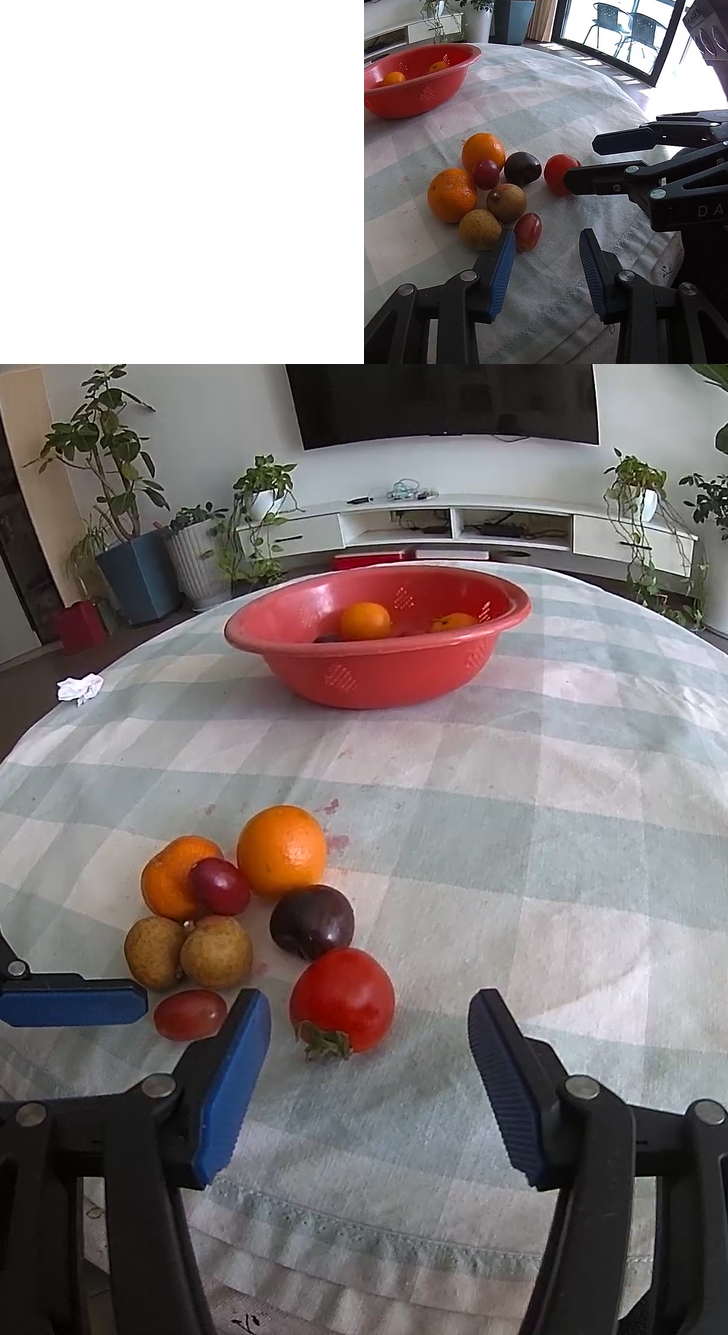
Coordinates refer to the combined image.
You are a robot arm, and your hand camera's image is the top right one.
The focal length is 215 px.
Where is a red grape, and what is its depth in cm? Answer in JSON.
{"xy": [528, 231], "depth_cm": 13.3}
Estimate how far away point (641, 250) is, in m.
0.143
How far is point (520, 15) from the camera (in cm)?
172.4
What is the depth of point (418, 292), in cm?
6.5
